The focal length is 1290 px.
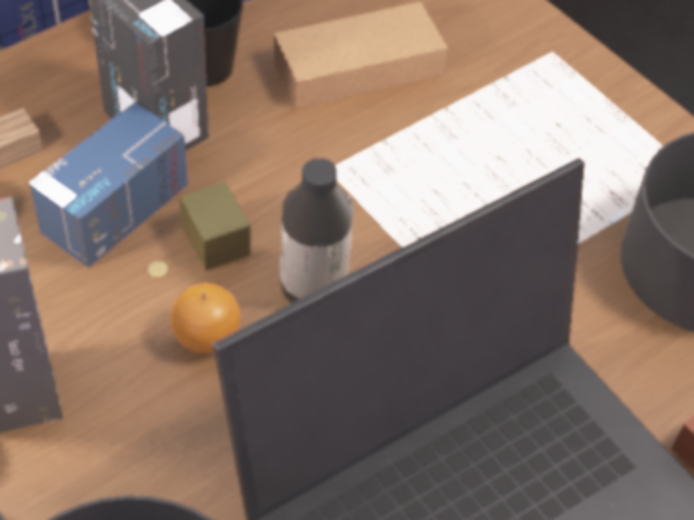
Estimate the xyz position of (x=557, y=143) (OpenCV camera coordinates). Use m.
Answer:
(0.212, -0.117, 1.325)

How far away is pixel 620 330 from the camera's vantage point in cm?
118.5

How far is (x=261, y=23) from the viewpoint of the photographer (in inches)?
55.69

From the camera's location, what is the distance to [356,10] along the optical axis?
143.5 cm

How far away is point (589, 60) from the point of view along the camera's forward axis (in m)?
1.403

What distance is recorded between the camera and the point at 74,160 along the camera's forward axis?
118.1 cm

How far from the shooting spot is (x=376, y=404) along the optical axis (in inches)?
40.90

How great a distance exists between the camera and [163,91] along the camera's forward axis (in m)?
1.209

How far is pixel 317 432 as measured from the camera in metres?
1.013

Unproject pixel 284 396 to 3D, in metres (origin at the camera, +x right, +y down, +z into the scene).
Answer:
(-0.047, 0.102, 0.965)

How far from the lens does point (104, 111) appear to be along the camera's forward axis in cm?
131.9
